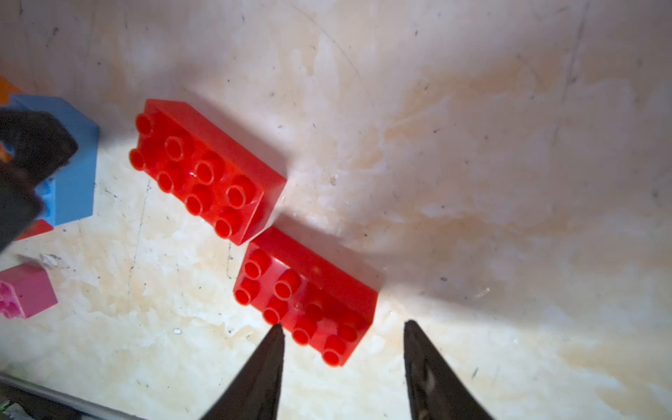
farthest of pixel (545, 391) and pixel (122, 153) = pixel (122, 153)
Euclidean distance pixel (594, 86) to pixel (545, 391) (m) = 0.124
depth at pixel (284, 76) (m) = 0.103
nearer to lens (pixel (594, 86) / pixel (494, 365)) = pixel (594, 86)
